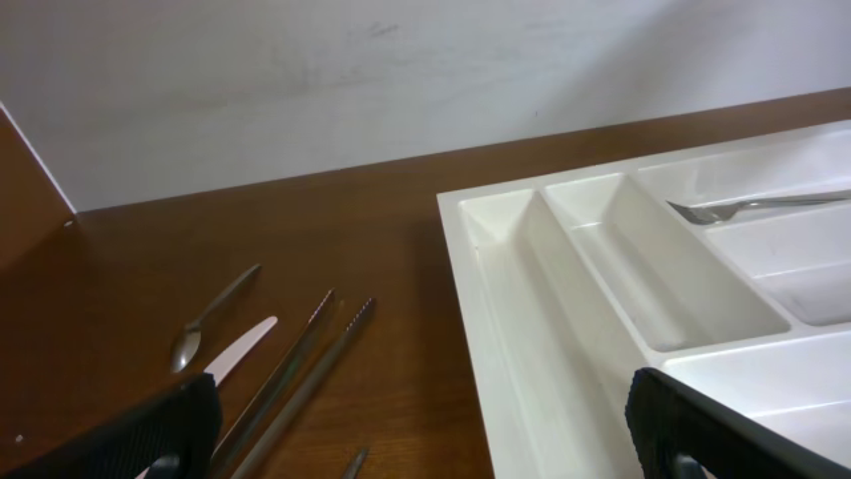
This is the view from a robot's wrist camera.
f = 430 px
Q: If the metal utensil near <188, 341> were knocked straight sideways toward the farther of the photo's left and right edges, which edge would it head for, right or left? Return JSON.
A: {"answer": "right"}
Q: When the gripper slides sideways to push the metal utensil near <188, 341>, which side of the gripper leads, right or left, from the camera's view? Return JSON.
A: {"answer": "left"}
